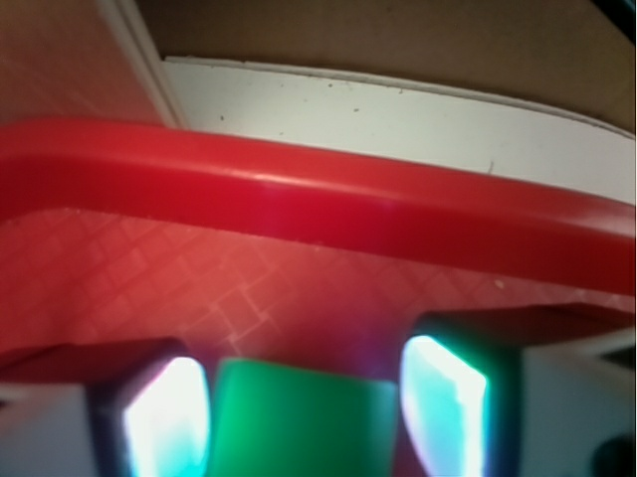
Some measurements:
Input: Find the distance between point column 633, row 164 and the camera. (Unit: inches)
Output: Somewhere near 4in.
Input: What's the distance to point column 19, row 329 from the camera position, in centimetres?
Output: Estimated at 8cm.
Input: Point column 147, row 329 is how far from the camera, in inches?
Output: Maybe 3in.
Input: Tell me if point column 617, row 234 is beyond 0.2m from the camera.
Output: No
